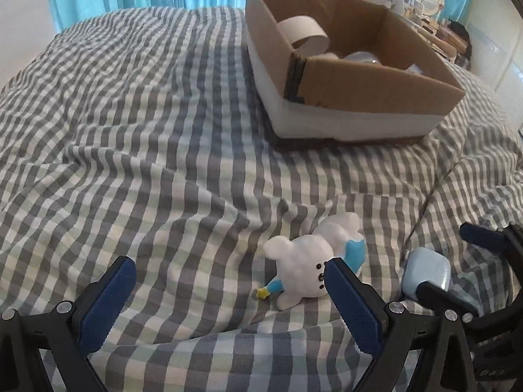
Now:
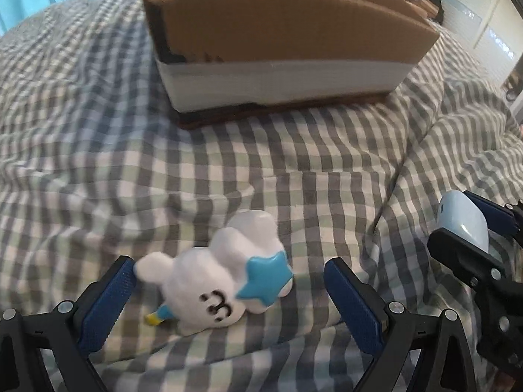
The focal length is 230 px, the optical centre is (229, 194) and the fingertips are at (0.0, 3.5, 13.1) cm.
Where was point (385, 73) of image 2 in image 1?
[423, 123]
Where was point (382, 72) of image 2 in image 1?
[421, 122]
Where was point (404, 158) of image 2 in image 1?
[432, 189]
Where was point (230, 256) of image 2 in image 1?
[336, 238]
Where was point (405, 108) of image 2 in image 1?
[435, 149]
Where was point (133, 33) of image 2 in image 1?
[220, 58]
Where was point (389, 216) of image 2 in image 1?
[420, 232]
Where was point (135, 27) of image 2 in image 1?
[221, 52]
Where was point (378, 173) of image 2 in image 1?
[414, 199]
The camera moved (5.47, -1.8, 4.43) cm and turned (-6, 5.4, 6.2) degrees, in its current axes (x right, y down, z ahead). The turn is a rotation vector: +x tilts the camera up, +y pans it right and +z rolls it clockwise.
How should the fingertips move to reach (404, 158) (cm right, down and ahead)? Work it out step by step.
Same point in image 1: (432, 189)
Lens distortion: too large to triangulate
Estimated depth: about 16.5 cm
Right of the camera: about 16.1 cm
Down from the camera: about -3.3 cm
Offset = (right, down, depth) - fingertips = (16.1, -3.3, 16.5) - (0.0, 3.5, 13.1) = (16.1, -6.8, 3.4) cm
If I closed now, would that point be between the fingertips? no
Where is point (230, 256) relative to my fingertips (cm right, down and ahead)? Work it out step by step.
Same point in image 1: (336, 238)
Lens distortion: too large to triangulate
Estimated depth: about 9.4 cm
Right of the camera = (x - centre x) * depth / focal length = (230 - 229) * 9.4 / 230 = 0.0 cm
Down from the camera = (y - centre y) * depth / focal length = (256 - 194) * 9.4 / 230 = 2.5 cm
Offset = (right, down, depth) - fingertips = (0.0, 2.5, 9.4) - (0.0, 3.5, 13.1) = (0.0, -1.0, -3.7) cm
If I closed now, would that point be between the fingertips? maybe
